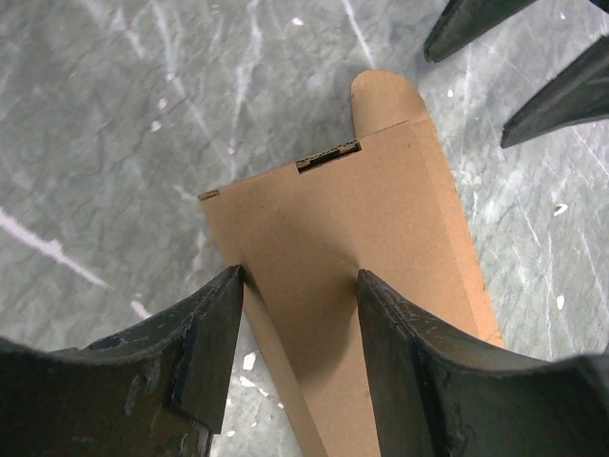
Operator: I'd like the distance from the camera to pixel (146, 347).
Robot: approx. 72 millimeters
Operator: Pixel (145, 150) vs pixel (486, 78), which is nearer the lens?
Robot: pixel (145, 150)
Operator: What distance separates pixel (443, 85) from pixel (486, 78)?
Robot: approx. 39 millimeters
